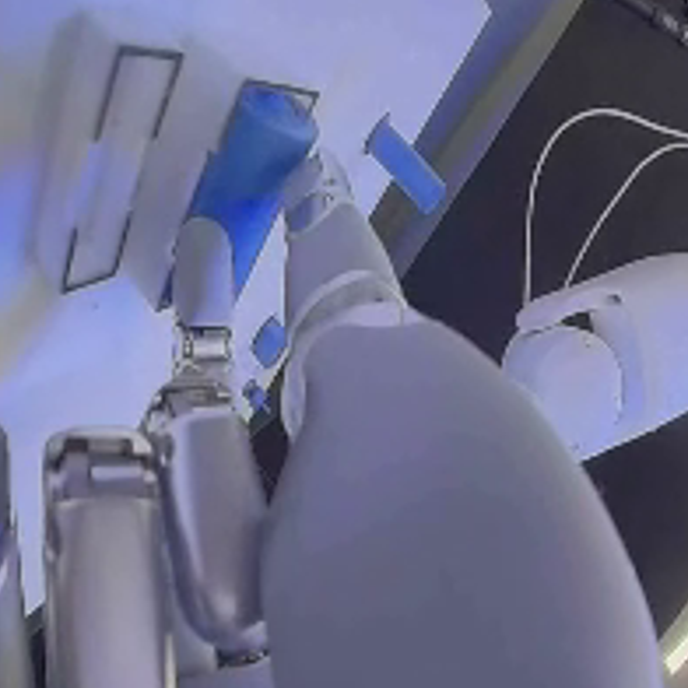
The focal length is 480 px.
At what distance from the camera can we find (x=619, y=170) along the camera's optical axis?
635 millimetres

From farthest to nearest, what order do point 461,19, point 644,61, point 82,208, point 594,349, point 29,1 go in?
point 644,61, point 594,349, point 461,19, point 82,208, point 29,1

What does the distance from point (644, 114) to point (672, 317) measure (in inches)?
16.12

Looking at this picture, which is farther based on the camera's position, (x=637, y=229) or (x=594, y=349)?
(x=637, y=229)

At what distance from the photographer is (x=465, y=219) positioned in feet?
2.390

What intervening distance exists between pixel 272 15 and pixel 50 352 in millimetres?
114

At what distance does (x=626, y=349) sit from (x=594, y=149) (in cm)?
40.7

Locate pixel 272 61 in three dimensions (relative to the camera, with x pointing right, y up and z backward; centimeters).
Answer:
(-2.3, 7.6, -14.8)

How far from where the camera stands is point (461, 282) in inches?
29.83

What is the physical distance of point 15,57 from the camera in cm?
7.5

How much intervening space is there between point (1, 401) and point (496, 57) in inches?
16.64

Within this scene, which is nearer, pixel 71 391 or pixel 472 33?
pixel 71 391

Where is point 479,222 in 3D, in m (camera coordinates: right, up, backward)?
(0.211, 0.151, -0.722)

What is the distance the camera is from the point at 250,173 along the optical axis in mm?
132

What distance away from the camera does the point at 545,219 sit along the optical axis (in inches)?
27.04

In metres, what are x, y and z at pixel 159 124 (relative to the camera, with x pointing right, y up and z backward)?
(-0.045, 0.045, -0.109)

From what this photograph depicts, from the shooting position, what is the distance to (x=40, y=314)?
0.412 ft

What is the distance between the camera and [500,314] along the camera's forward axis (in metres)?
0.744

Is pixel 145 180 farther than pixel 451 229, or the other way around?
pixel 451 229

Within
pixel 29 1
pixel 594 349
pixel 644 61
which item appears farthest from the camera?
pixel 644 61

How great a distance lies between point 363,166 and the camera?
27.4cm

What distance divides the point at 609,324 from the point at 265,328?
0.889 feet

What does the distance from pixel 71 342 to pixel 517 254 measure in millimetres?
686
